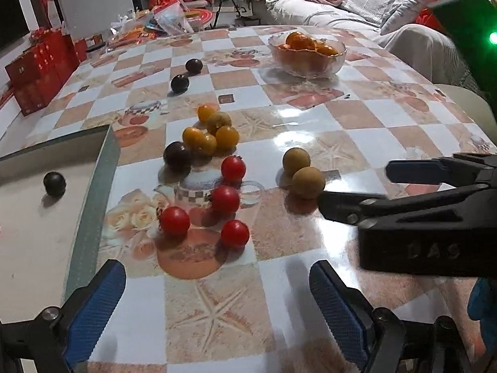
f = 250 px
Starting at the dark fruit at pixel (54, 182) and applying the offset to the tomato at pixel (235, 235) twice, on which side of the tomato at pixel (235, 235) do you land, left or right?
Right
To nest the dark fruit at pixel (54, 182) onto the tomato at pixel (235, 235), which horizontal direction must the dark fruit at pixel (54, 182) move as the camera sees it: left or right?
Right
